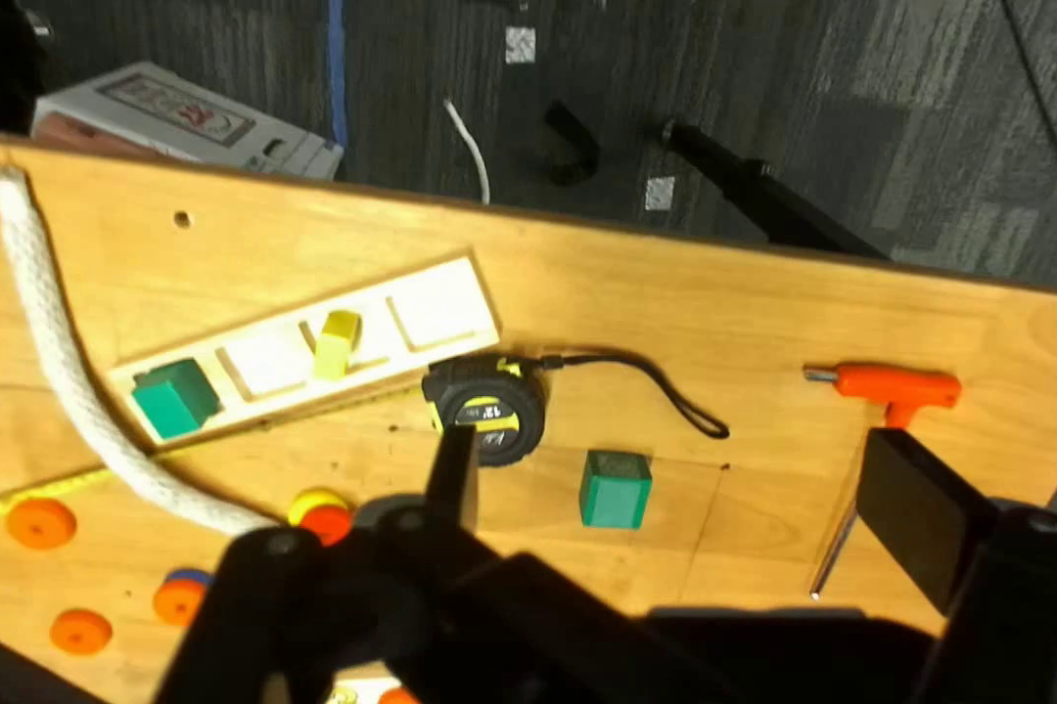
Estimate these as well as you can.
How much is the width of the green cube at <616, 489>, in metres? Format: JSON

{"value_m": 0.041}

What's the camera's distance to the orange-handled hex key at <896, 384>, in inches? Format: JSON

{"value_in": 16.5}

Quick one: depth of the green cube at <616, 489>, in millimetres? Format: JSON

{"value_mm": 432}

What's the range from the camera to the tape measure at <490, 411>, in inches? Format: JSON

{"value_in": 15.6}

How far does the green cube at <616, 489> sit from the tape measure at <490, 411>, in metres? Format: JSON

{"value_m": 0.096}

